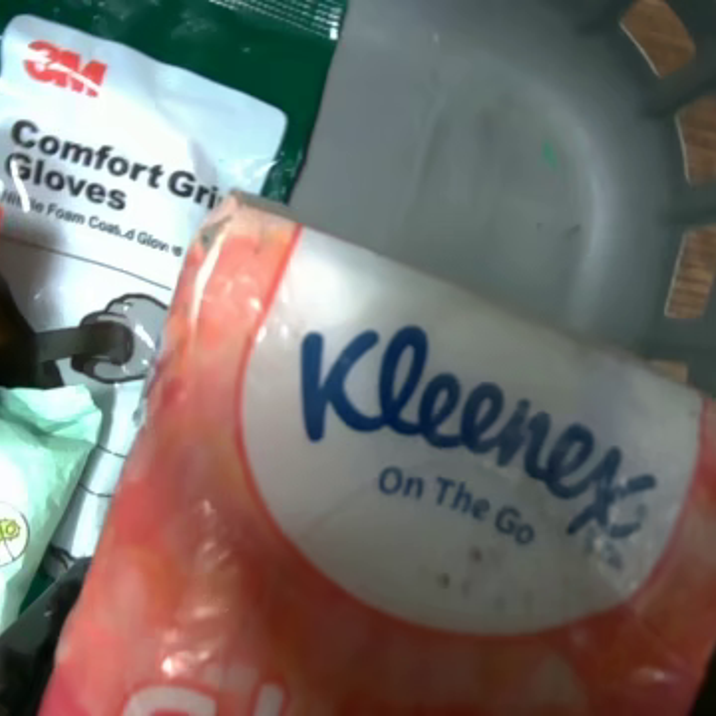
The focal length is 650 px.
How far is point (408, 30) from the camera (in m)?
0.15
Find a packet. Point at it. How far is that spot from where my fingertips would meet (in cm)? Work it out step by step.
Where the fingertips would meet: pixel (342, 588), depth: about 9.5 cm
Packet: pixel (436, 526), depth: about 5.8 cm
Forward = object depth - fingertip depth = 5.8 - 9.5 = -3.7 cm
Right of the fingertips: about 0.9 cm
Down from the fingertips: about -1.9 cm
Straight-line distance = sqrt(forward^2 + right^2 + down^2) = sqrt((-3.7)^2 + 0.9^2 + (-1.9)^2) = 4.3 cm
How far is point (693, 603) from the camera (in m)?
0.06
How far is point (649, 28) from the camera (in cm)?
13.4
